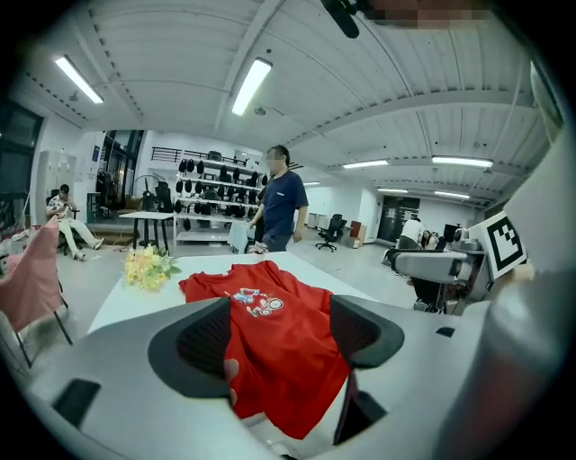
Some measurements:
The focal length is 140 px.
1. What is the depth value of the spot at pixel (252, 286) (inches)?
16.5 in.
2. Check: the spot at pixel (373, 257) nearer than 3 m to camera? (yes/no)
No.
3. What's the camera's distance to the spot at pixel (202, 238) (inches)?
108.0 in.
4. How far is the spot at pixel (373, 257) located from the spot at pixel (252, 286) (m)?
4.471 m.
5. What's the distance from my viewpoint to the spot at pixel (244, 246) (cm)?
226.9 cm.
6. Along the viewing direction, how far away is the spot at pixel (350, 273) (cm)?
258.2 cm.
